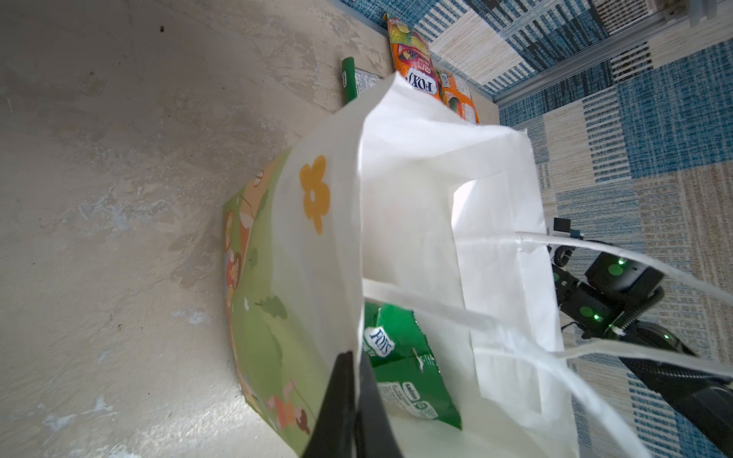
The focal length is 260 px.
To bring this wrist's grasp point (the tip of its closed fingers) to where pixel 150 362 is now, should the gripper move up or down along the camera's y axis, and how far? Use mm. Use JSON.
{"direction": "down", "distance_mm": 76}

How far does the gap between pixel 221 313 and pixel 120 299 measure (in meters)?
0.090

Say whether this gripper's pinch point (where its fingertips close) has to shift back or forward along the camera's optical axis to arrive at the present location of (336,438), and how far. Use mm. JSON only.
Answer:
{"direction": "back", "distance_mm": 35}

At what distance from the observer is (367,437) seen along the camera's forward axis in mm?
60

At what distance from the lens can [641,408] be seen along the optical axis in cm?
55.9

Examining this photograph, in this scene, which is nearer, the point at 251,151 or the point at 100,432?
the point at 100,432

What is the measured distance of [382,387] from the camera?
20.4 centimetres

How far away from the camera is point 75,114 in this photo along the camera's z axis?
0.775ft

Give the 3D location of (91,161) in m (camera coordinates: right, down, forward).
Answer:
(-0.244, -0.052, 0.239)

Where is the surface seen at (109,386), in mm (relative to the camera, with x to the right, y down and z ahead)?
(-216, 138, 227)

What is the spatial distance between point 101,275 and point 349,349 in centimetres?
27.3

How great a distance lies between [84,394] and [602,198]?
0.948 meters

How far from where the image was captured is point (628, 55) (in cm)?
59.1

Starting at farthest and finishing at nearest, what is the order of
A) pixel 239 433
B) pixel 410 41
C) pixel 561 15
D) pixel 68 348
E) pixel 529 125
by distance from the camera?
pixel 529 125, pixel 561 15, pixel 410 41, pixel 239 433, pixel 68 348

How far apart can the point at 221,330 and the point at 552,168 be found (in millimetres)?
854

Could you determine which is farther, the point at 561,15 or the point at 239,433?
the point at 561,15

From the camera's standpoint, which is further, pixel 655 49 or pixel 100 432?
pixel 655 49

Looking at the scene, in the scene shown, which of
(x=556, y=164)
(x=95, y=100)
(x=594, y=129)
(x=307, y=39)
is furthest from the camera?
(x=556, y=164)

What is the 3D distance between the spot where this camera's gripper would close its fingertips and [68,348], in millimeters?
274

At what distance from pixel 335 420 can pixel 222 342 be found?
270mm

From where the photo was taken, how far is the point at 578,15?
1.790 feet

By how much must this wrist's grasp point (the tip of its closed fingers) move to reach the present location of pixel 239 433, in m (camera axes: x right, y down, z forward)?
(-0.123, 0.167, 0.186)

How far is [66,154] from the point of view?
0.230 metres

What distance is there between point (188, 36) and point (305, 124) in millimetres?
161

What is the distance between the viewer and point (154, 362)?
0.247 metres

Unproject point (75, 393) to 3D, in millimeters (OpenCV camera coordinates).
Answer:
(-233, 137, 215)

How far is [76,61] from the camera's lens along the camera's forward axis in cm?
24.1
